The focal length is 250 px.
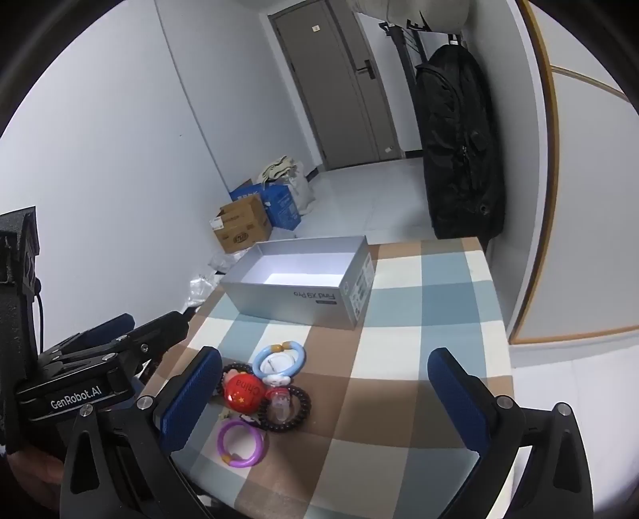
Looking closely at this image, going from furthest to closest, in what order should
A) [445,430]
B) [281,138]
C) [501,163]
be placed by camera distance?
1. [281,138]
2. [501,163]
3. [445,430]

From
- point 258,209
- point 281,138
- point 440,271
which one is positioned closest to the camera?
point 440,271

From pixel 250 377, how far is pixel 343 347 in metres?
0.102

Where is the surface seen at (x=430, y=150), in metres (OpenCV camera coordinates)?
(0.201, -0.244, 0.399)

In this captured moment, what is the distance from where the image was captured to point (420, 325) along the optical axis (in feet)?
0.782

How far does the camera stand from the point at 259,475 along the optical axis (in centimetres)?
15.6

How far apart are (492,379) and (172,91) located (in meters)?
1.636

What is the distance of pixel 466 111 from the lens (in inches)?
11.83

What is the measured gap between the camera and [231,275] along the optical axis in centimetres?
33.2

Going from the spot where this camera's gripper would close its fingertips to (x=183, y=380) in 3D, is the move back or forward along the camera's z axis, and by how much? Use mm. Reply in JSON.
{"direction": "back", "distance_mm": 57}

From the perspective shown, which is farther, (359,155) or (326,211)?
(359,155)

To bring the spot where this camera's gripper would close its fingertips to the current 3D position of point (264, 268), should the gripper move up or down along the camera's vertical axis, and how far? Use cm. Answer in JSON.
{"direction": "up", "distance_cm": 5.2}

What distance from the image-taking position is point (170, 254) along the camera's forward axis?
1.011 meters

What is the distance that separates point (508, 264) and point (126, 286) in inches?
50.81

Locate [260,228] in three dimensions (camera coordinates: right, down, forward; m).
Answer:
(-0.327, -0.244, 1.196)

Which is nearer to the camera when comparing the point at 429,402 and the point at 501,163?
the point at 429,402

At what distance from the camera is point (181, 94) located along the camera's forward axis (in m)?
0.921

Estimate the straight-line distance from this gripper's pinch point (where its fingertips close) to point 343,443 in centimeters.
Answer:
10.7

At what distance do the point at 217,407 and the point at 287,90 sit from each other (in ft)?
8.895

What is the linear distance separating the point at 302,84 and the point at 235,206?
1747 millimetres

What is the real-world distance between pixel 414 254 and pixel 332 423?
24.6 centimetres

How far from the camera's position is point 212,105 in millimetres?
1157

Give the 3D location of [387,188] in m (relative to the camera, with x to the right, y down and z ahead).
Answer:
(0.444, -0.647, 1.671)

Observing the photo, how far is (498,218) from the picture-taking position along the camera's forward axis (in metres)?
0.406

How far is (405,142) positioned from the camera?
2.099 m

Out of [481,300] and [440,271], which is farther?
[440,271]

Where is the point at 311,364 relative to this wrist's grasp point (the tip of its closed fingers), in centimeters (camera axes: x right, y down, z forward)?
(-1.6, 5.4, 11.6)
